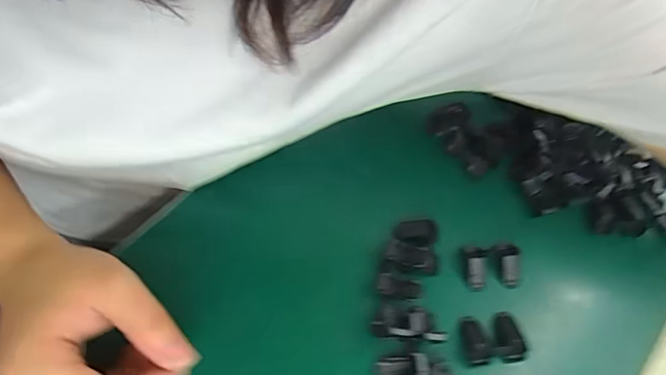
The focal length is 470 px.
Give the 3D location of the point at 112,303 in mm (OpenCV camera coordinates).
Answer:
(-111, 58, 236)

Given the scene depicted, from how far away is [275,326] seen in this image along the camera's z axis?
0.345m

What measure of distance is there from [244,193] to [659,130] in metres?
0.269

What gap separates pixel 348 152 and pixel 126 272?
188 millimetres

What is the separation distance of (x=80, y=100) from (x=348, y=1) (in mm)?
151

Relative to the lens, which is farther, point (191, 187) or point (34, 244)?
point (191, 187)

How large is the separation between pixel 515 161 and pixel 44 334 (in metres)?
0.317

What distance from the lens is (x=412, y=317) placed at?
0.287 meters

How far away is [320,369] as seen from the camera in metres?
0.340

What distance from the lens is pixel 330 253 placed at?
36.4 centimetres

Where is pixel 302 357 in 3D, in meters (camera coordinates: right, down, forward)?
(-0.022, 0.123, 0.341)

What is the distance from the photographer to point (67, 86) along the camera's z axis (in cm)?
24.6

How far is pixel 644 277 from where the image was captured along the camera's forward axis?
325mm

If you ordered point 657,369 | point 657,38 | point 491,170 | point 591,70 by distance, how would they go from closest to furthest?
1. point 657,38
2. point 591,70
3. point 657,369
4. point 491,170

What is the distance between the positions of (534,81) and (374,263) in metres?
0.171

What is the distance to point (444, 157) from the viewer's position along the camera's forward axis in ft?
1.184

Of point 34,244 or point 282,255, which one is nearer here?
point 34,244

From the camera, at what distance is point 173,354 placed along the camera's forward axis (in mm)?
237

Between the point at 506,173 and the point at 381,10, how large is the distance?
0.191 meters

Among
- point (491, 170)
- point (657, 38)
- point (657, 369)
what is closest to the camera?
point (657, 38)

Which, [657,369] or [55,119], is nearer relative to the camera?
[55,119]

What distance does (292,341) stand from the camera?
0.343 meters

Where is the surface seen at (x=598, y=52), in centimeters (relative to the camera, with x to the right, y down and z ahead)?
(13.2, -6.7, 23.4)
